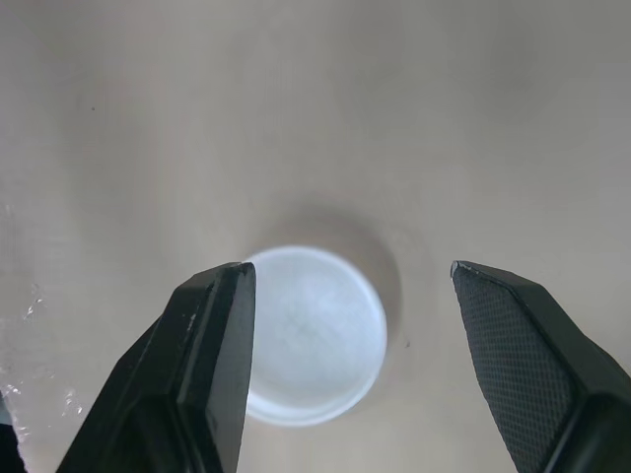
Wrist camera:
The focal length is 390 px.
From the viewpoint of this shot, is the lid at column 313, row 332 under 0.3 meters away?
yes
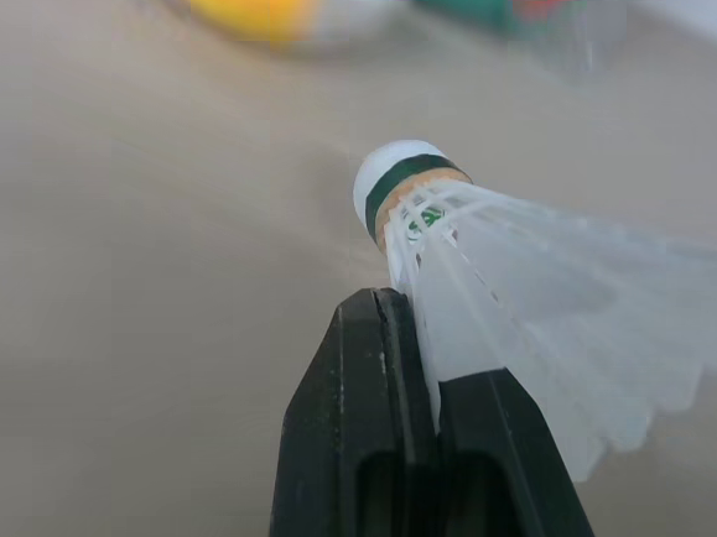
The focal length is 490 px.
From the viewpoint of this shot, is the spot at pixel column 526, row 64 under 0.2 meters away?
no
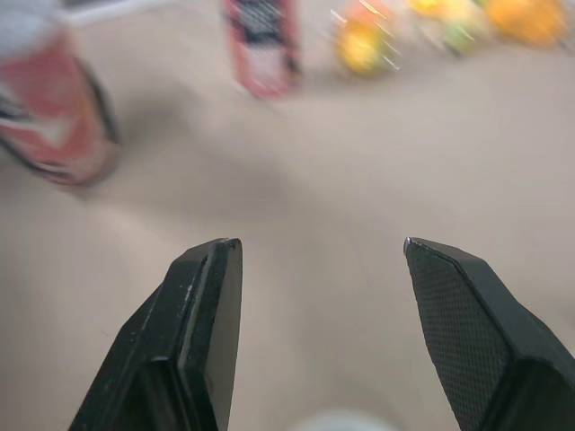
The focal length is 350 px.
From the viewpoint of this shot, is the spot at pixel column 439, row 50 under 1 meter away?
yes
